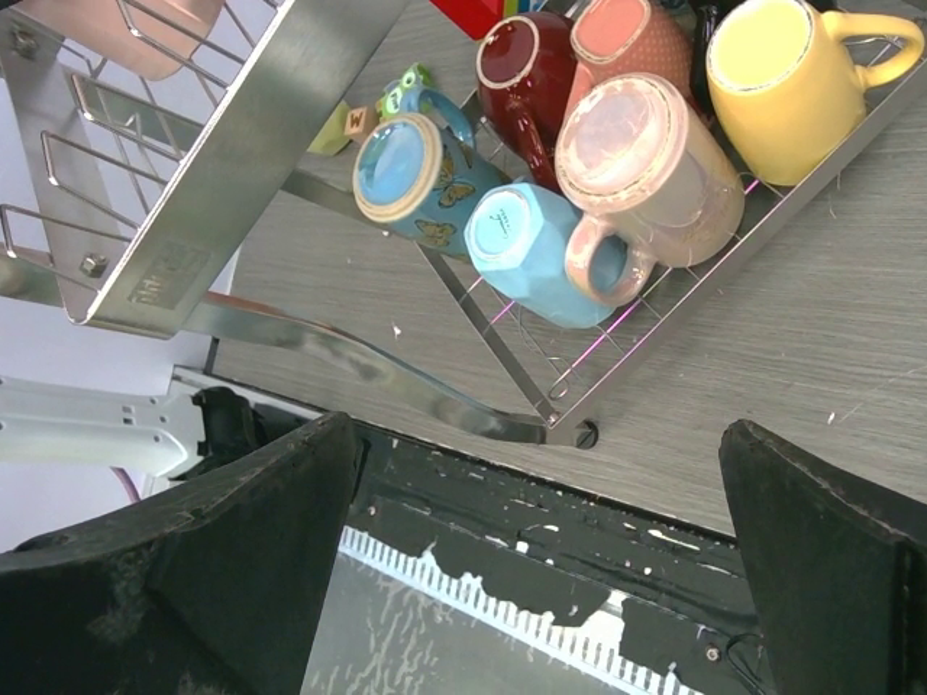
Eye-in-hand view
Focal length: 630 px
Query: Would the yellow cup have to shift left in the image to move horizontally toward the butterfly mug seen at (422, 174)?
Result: Yes.
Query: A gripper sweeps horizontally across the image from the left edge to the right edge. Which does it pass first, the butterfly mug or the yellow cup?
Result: The butterfly mug.
